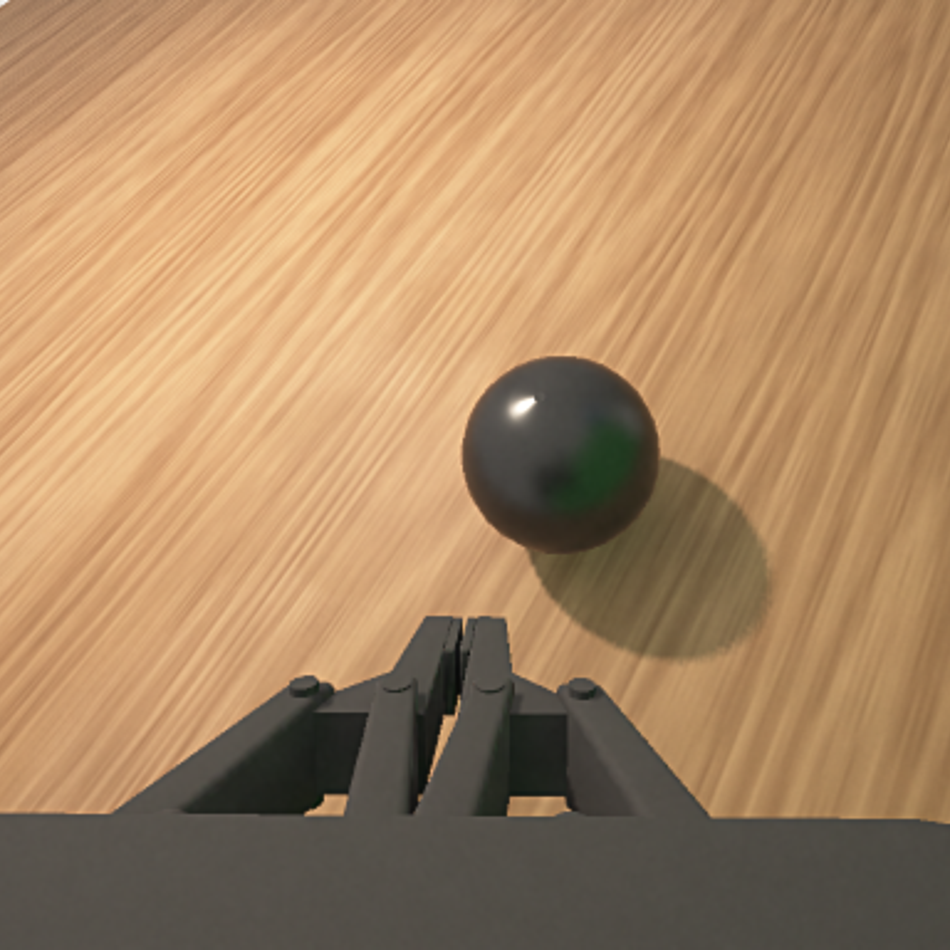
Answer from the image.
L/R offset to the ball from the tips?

Right: 23 mm.

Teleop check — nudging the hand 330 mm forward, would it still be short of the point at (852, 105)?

No.

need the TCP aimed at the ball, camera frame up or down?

Up.

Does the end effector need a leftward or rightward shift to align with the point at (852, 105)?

Right.

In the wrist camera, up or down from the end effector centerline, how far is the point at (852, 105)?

Up: 192 mm.

